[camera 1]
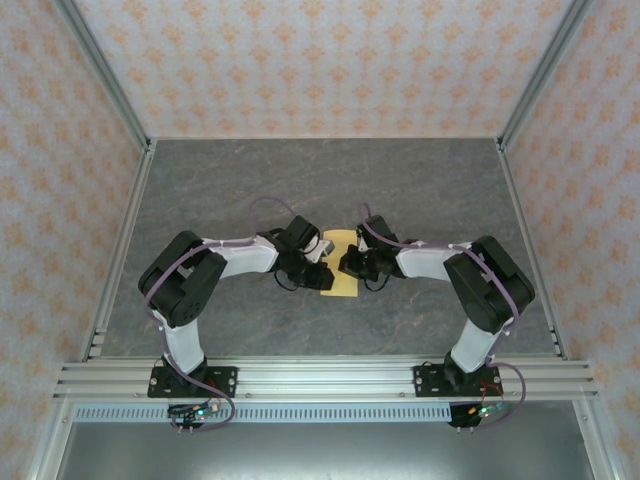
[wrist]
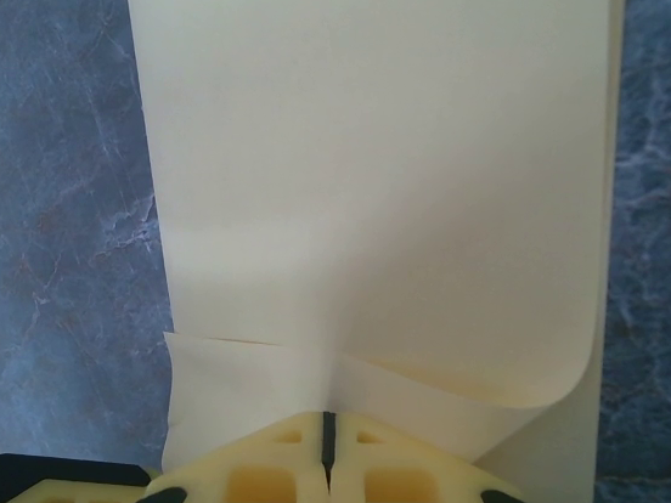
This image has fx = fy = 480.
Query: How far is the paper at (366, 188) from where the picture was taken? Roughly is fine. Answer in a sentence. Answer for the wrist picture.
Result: Seen from the camera, the paper at (366, 188) lies at a depth of 8 centimetres.
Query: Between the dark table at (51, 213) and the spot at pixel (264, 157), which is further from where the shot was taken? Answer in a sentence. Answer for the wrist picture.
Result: Between the dark table at (51, 213) and the spot at pixel (264, 157), the one that lies farther from the camera is the dark table at (51, 213).
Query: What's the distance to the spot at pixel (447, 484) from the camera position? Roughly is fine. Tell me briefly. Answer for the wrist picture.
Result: The depth of the spot at pixel (447, 484) is 7 centimetres.
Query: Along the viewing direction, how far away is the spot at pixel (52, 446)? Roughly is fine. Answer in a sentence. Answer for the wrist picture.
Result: The spot at pixel (52, 446) is at a depth of 20 centimetres.
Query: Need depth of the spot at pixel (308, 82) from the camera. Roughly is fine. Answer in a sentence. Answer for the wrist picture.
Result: In camera coordinates, the spot at pixel (308, 82) has a depth of 8 centimetres.
